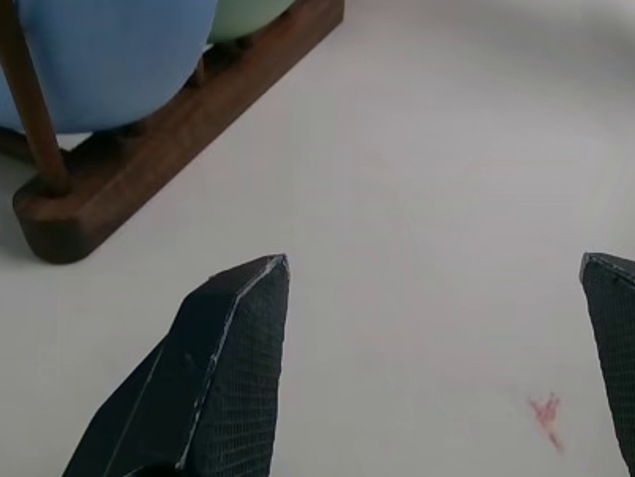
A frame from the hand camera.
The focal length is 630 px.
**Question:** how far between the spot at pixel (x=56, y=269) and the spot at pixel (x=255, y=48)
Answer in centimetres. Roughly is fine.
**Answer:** 13 centimetres

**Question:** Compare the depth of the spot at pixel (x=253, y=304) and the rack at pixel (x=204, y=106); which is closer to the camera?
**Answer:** The spot at pixel (x=253, y=304)

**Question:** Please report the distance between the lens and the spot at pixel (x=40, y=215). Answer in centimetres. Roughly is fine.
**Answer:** 21 centimetres

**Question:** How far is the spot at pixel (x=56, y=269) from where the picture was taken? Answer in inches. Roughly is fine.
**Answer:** 9 inches

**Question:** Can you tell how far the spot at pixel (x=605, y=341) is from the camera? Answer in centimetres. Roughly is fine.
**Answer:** 9 centimetres

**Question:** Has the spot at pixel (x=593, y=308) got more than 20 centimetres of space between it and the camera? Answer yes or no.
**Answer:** No

